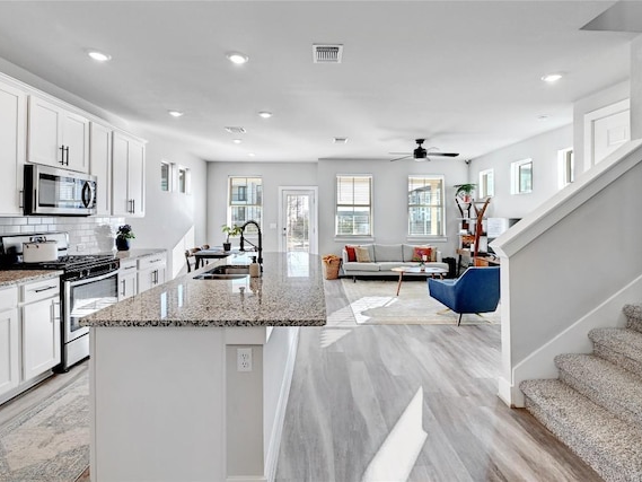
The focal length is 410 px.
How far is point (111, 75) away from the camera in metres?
3.84

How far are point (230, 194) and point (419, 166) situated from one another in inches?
176

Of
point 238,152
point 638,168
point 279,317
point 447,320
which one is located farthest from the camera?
point 238,152

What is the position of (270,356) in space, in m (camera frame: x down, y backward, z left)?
(0.57, -2.03, 0.25)

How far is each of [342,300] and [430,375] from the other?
3221 mm

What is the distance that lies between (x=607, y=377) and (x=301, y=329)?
2.91 metres

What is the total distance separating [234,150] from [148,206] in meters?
2.29

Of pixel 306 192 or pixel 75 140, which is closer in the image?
pixel 75 140

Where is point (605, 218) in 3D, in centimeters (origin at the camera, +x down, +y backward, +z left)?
(-15, -274, -194)

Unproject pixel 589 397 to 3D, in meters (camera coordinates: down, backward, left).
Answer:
(0.94, -2.41, -1.61)

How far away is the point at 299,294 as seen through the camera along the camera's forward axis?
2.14m

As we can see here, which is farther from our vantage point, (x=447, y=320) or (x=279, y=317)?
(x=447, y=320)

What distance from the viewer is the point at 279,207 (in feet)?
31.5

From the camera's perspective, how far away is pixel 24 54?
11.1ft

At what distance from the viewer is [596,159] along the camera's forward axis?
4260mm

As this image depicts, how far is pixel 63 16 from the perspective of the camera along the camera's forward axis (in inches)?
108

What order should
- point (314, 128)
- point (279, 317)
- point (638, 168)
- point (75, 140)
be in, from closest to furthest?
1. point (279, 317)
2. point (638, 168)
3. point (75, 140)
4. point (314, 128)

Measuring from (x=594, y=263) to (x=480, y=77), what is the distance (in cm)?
212

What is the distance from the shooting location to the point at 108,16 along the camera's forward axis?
2735 millimetres

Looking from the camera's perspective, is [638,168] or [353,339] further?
[353,339]

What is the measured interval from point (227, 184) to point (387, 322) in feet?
19.5

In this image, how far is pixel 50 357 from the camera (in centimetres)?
317

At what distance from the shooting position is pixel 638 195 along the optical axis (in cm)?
274
